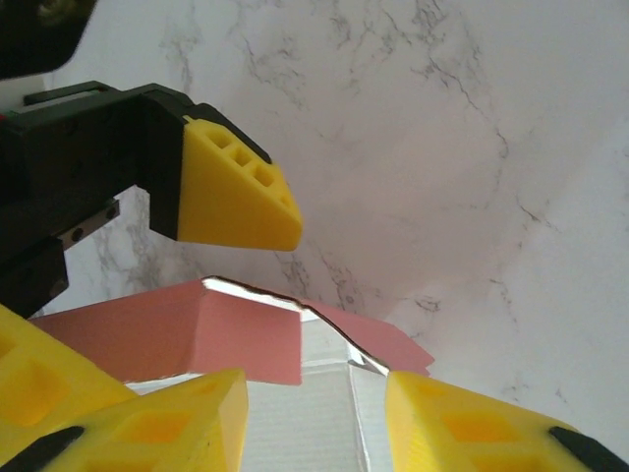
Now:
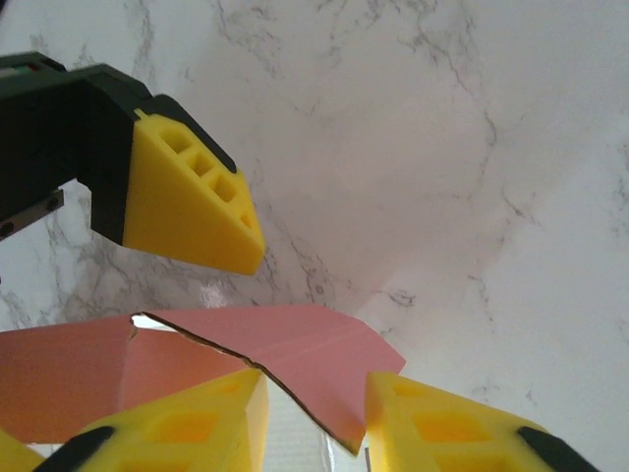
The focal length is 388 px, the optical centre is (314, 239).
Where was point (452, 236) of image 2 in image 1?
[472, 243]
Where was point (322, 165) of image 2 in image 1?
[347, 185]
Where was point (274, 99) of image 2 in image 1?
[301, 129]
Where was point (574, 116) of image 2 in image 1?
[580, 126]
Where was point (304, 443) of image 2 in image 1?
[340, 448]
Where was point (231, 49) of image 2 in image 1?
[261, 87]
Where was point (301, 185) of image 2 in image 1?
[328, 204]
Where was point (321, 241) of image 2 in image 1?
[349, 254]
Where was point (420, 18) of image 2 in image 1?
[430, 49]
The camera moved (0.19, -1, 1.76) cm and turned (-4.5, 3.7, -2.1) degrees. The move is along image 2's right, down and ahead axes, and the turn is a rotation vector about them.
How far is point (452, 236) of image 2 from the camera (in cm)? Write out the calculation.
Same point in image 1: (472, 243)
Lens distortion: small
Without the rotation = (472, 243) rotated by (4.5, -3.7, 2.1) degrees = (444, 218)
Disparity in y = 218 - 236 = -18 px
Pixels from centre = 218 - 239 = -21 px
Depth = (focal length × move down - pixels from centre × move ahead) / disparity = (388 × (-1) - (-21) × 1.76) / (-18) = (-388 - (-36.96)) / (-18) = -351.04 / (-18) = 19.5 cm
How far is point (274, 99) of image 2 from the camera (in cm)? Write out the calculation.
Same point in image 1: (301, 129)
Lens distortion: small
Without the rotation = (301, 129) rotated by (4.5, -3.7, 2.1) degrees = (280, 94)
Disparity in x = 280 - 274 = 6 px, too small to triangulate
Depth ≈ 23.4 cm
